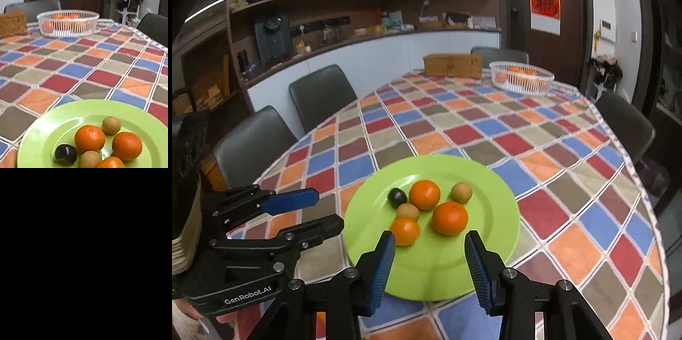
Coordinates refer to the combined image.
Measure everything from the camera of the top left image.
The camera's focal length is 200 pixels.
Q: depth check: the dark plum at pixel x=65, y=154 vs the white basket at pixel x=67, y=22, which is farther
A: The white basket, I'd say.
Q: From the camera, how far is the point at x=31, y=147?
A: Its depth is about 23.7 cm.
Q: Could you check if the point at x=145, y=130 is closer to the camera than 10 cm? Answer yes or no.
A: no
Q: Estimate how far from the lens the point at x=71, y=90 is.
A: About 39.8 cm from the camera.
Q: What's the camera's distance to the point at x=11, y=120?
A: Depth: 31.2 cm.
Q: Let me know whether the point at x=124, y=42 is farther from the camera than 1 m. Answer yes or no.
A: no
